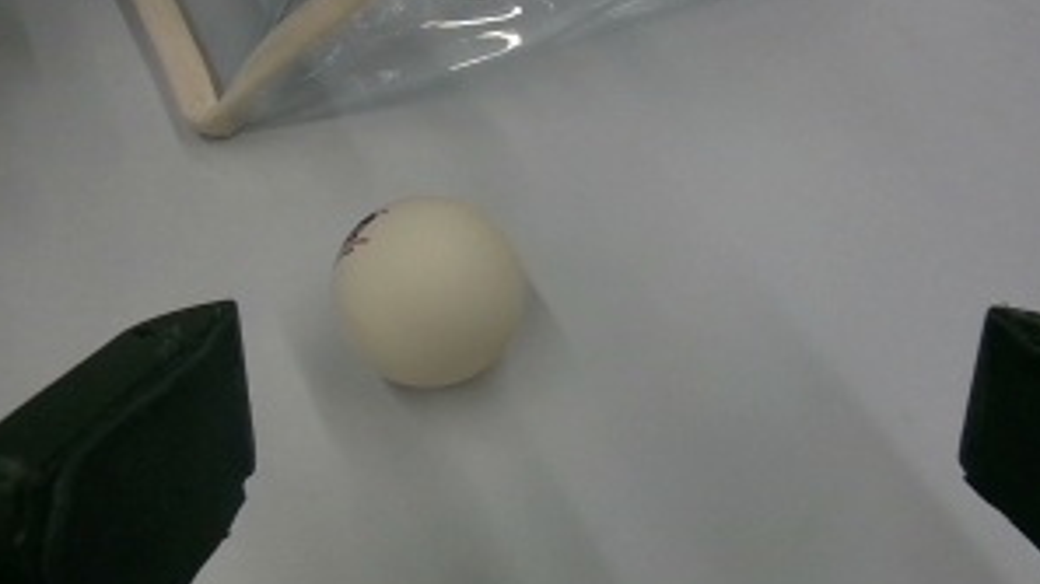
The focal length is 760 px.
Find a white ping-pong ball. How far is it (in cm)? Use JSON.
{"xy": [428, 292], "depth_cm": 14.3}
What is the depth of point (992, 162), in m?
0.222
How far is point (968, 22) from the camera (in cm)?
25.8
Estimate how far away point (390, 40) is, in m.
0.230
